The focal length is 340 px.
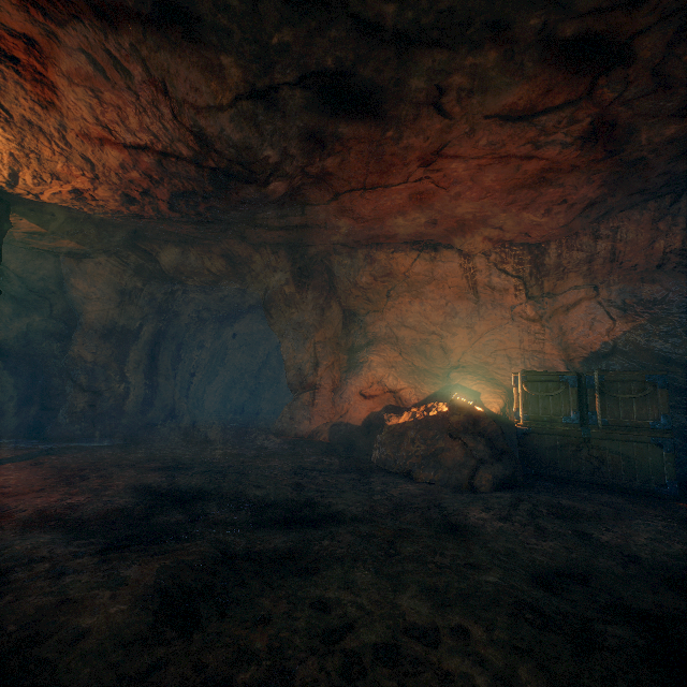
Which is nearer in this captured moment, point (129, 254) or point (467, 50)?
point (467, 50)

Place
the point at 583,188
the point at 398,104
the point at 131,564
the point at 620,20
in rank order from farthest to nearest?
the point at 583,188 → the point at 398,104 → the point at 620,20 → the point at 131,564

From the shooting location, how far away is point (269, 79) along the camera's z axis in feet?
12.7

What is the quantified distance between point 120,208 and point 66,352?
6505 mm

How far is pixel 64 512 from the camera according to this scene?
4020mm

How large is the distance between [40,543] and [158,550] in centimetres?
110

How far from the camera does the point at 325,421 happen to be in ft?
30.9

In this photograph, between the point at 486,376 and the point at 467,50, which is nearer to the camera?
the point at 467,50

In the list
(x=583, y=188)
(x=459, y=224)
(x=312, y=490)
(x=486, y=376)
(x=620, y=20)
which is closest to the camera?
(x=620, y=20)

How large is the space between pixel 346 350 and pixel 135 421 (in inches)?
253

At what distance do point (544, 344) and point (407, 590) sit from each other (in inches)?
319

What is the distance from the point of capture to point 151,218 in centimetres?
735

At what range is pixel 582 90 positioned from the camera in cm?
393

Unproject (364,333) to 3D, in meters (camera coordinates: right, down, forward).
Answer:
(0.63, -0.31, 10.38)

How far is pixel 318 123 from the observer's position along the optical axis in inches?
173

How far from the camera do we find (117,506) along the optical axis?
4.26 meters

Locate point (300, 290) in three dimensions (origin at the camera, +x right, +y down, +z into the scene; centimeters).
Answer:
(-121, -148, 955)

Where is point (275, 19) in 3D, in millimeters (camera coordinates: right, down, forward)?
(-664, -3154, 3348)

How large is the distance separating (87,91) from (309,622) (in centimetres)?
614

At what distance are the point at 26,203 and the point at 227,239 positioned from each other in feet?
12.4

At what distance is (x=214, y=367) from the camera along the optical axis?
18.3 metres

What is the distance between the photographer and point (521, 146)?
4770 millimetres

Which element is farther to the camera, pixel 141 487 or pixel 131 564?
pixel 141 487
